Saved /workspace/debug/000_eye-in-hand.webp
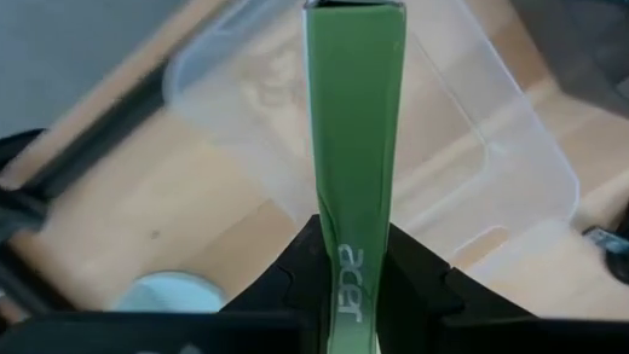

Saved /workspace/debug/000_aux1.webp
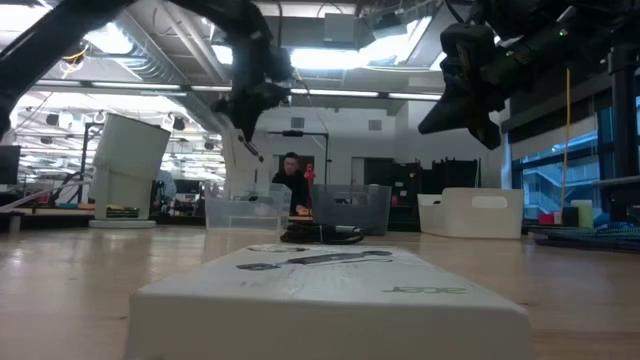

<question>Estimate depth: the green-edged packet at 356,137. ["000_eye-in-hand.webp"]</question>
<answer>66 mm</answer>
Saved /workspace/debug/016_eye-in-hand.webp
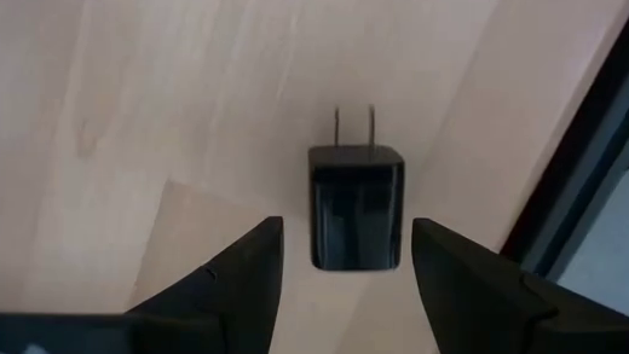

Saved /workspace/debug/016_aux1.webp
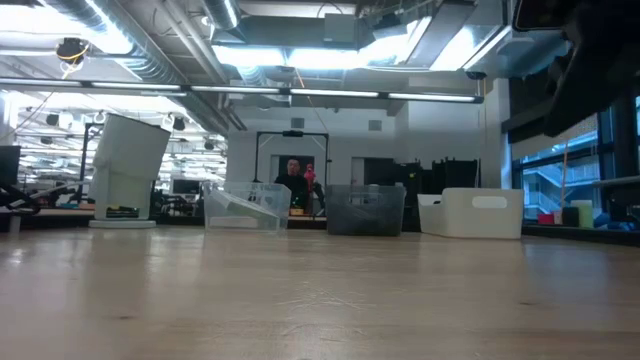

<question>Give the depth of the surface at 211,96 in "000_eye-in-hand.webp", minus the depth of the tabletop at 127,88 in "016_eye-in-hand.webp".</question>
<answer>117 mm</answer>
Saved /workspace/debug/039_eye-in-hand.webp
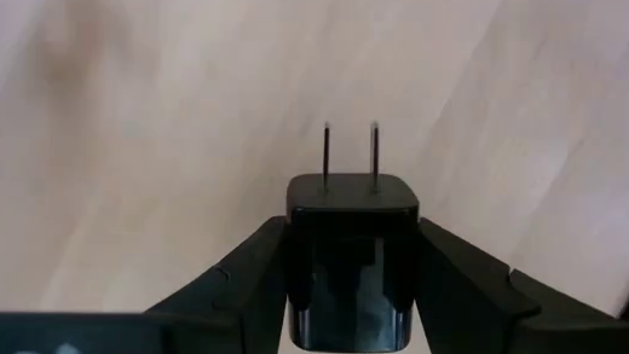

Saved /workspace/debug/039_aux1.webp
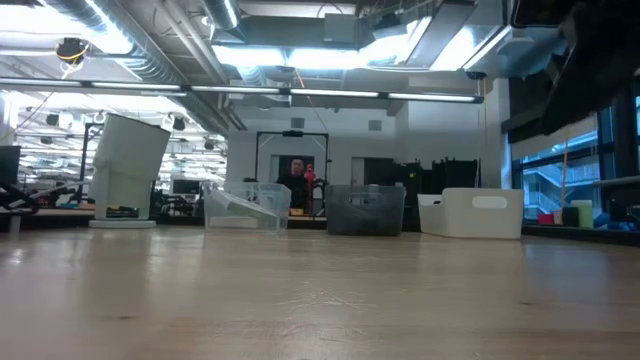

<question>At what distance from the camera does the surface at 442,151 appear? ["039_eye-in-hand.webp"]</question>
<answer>140 mm</answer>
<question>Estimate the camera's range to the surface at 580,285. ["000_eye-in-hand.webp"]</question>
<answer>322 mm</answer>
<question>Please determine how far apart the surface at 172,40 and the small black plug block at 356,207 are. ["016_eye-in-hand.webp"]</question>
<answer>91 mm</answer>
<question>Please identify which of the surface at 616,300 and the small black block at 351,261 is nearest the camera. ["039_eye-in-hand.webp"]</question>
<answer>The small black block at 351,261</answer>
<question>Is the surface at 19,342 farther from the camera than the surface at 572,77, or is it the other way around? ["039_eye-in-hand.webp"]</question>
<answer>The surface at 572,77</answer>
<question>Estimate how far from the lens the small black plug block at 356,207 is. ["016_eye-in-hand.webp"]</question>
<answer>132 mm</answer>
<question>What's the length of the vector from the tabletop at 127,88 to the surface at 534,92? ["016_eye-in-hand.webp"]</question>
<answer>158 mm</answer>
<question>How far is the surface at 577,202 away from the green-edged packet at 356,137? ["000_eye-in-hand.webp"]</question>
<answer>303 mm</answer>
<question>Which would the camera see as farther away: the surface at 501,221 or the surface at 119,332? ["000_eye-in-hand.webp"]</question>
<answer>The surface at 501,221</answer>
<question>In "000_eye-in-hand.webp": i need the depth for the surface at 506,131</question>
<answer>281 mm</answer>
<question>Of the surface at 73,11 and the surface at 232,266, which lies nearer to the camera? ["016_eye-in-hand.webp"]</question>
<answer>The surface at 232,266</answer>
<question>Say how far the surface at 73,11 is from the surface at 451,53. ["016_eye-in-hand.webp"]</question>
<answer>142 mm</answer>
